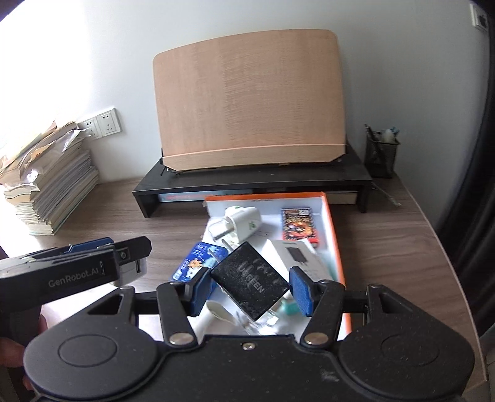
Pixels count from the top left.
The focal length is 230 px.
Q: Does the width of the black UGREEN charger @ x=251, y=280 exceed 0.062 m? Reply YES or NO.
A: NO
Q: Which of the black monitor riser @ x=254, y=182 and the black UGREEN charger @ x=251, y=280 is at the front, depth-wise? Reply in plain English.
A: Looking at the black monitor riser @ x=254, y=182 and the black UGREEN charger @ x=251, y=280, what sits nearer the lens is the black UGREEN charger.
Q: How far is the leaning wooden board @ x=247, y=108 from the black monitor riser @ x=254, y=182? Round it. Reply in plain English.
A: The 3D distance between the leaning wooden board @ x=247, y=108 and the black monitor riser @ x=254, y=182 comes to 15 cm.
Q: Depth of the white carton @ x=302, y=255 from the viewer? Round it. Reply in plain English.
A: From the viewpoint of this photo, the white carton @ x=302, y=255 is 28 cm away.
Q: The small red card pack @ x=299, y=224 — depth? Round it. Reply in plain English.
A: In this image, the depth of the small red card pack @ x=299, y=224 is roughly 39 cm.
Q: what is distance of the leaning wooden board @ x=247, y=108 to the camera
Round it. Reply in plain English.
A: Looking through the camera, the leaning wooden board @ x=247, y=108 is about 41 cm away.
